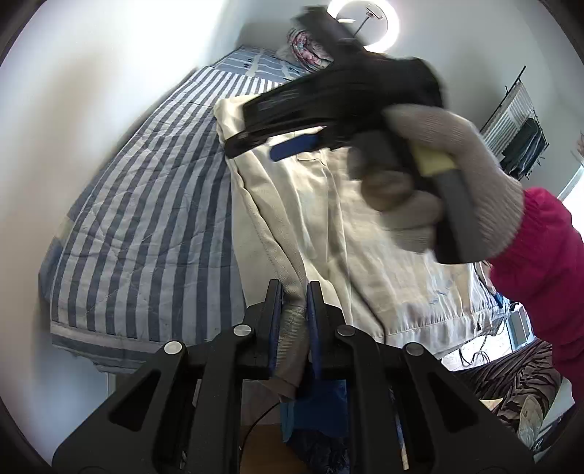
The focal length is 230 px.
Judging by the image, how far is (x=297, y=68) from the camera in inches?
40.94

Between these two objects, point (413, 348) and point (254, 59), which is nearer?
point (413, 348)

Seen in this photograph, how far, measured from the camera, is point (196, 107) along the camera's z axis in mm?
371

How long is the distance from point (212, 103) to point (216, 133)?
0.138 m

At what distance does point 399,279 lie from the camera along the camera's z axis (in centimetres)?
28.4

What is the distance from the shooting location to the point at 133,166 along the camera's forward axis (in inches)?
9.27

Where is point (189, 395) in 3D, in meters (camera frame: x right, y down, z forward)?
(-0.035, 0.055, 0.054)

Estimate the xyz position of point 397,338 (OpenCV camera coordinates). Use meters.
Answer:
(0.127, 0.130, 0.229)

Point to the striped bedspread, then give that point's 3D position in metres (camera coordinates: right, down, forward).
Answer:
(145, 218), at (-0.162, -0.014, 0.209)

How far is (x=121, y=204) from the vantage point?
0.201 m

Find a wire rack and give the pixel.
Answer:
(518, 120)

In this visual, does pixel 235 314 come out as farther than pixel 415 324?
No

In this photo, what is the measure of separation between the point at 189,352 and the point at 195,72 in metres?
0.717

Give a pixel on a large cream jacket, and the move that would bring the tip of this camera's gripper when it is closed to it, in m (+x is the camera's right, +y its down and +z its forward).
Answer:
(313,218), offset (0.026, -0.051, 0.151)

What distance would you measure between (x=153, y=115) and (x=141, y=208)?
8.51 inches

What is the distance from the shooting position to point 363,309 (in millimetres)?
239

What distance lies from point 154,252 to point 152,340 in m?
0.088

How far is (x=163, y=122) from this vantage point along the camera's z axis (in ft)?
1.000

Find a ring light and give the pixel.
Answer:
[365,22]

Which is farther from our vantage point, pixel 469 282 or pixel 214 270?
pixel 469 282

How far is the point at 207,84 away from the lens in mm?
468
